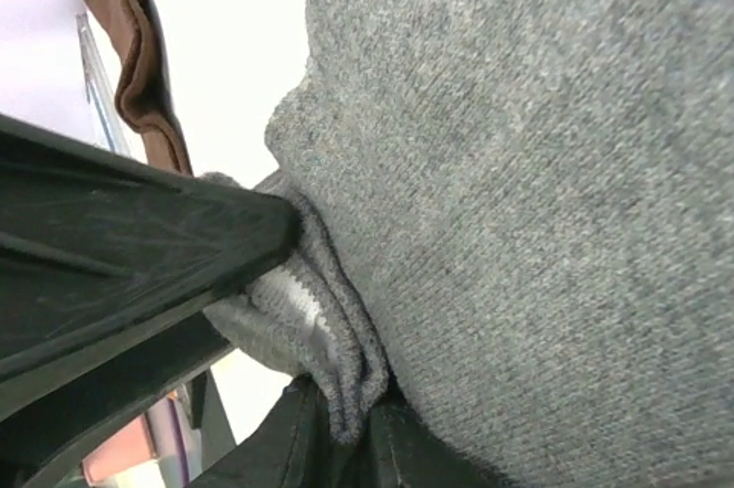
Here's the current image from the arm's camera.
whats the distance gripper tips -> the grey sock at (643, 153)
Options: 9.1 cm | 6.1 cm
9.1 cm
